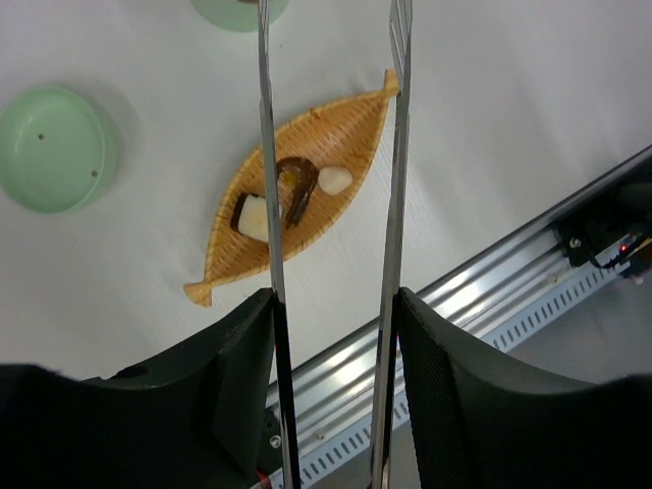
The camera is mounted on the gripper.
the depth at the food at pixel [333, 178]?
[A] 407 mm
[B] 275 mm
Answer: A
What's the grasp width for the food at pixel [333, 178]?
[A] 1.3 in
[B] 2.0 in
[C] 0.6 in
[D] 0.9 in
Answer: A
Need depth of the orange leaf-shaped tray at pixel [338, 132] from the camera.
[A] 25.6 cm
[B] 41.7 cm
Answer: B
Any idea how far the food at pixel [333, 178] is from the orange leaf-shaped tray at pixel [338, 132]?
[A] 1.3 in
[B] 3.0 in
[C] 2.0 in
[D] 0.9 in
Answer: C
